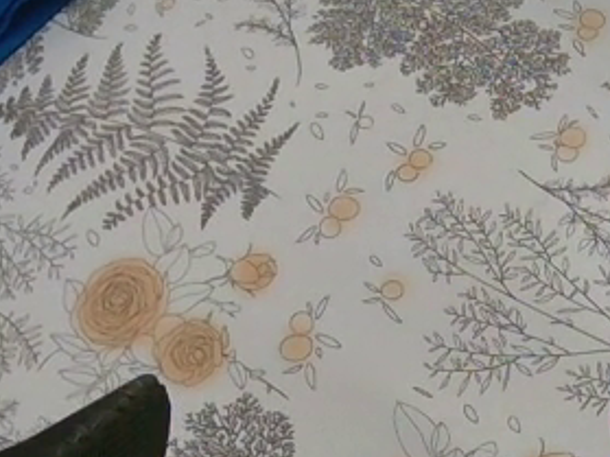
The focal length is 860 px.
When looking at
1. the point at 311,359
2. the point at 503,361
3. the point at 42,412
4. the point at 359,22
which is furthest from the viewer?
the point at 359,22

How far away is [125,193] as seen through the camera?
383mm

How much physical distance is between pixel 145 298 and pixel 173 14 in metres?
0.15

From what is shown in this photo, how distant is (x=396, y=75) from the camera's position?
0.37m

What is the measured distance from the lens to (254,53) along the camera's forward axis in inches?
15.80

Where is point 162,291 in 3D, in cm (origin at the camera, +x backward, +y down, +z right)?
(-35.3, 2.6, -5.7)

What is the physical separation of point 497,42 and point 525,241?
9.7 centimetres

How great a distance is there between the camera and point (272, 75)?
392 millimetres

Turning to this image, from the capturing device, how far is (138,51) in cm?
42.3

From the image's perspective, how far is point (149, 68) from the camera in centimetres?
41.5

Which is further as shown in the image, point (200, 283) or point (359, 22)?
point (359, 22)

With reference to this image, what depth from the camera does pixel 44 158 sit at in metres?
0.41

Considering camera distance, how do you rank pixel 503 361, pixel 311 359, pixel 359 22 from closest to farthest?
pixel 503 361
pixel 311 359
pixel 359 22

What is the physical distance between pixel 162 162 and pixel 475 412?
0.585ft

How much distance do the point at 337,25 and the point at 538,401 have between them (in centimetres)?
19.7

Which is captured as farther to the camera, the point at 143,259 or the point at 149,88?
the point at 149,88

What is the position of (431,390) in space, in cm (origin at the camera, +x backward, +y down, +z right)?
(-29.9, 5.7, 4.5)

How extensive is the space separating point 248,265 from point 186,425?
67mm

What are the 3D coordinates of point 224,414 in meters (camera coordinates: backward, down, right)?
(-0.318, 0.069, -0.030)

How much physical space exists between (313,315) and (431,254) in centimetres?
5.1

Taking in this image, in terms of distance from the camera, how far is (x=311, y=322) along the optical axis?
0.33m

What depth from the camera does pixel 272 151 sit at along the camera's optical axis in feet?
1.22

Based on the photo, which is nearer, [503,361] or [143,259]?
[503,361]
